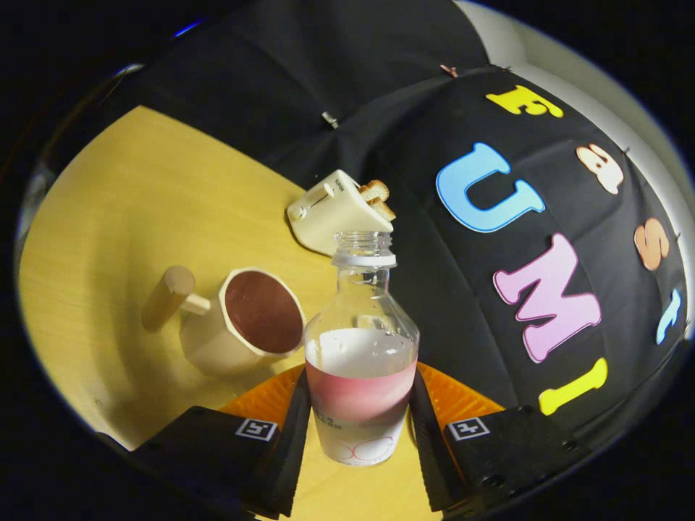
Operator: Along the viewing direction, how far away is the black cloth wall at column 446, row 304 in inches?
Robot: 24.2 inches
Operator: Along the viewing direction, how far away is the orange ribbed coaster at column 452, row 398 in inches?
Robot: 3.2 inches
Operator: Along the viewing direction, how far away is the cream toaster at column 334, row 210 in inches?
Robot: 17.4 inches
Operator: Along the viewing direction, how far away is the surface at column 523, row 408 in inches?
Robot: 2.1 inches
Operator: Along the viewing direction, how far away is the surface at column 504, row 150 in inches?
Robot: 23.5 inches
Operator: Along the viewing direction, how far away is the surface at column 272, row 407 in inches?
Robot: 3.2 inches
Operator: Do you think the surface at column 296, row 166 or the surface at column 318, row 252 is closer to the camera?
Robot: the surface at column 318, row 252
